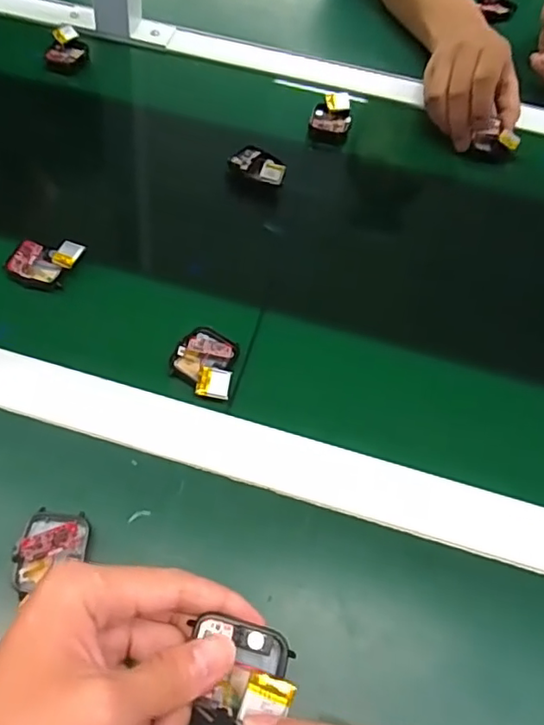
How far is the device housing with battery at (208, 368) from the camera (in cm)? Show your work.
Endpoints: (210, 327), (195, 395)
Real span ~ 4.7 cm
Apparent span = sqrt((210 - 195)**2 + (395 - 327)**2) = 70 px
Focal length ~ 570 px
Distance = focal length * real span / apparent span = 570 * 4.7 / 70 = 38.3 cm
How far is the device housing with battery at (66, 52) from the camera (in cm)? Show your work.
Endpoints: (66, 24), (66, 74)
Real span ~ 5.2 cm
Apparent span = 74 - 24 = 50 px
Distance = focal length * real span / apparent span = 570 * 5.2 / 50 = 59.3 cm
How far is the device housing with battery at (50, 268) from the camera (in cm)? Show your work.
Endpoints: (6, 261), (77, 263)
Real span ~ 5.4 cm
Apparent span = sqrt((77 - 6)**2 + (263 - 261)**2) = 71 px
Distance = focal length * real span / apparent span = 570 * 5.4 / 71 = 43.4 cm
